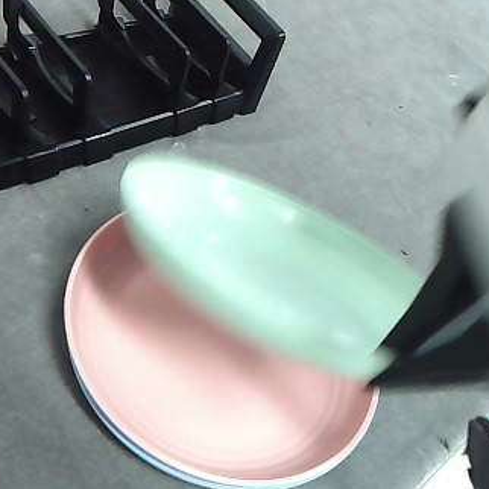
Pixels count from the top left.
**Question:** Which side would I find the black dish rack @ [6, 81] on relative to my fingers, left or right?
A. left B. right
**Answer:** A

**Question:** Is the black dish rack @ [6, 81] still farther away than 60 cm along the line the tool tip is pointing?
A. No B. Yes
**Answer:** A

